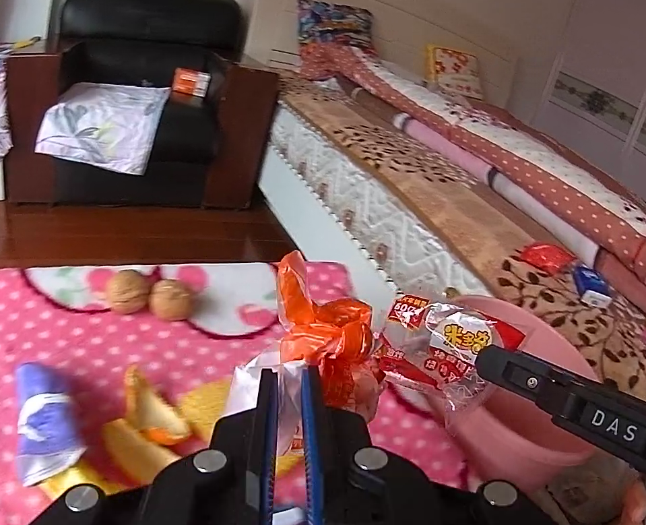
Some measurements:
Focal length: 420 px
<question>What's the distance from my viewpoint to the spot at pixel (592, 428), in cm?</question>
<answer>Approx. 12.9 cm</answer>
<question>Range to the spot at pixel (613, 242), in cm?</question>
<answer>Approx. 63.4 cm</answer>
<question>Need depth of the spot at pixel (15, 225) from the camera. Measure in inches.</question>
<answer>Approx. 43.4 in</answer>
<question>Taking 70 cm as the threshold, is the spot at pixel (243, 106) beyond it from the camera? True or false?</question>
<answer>True</answer>
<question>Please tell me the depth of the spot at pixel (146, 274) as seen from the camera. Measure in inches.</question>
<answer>Approx. 13.7 in</answer>
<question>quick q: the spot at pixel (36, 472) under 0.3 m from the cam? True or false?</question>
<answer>True</answer>
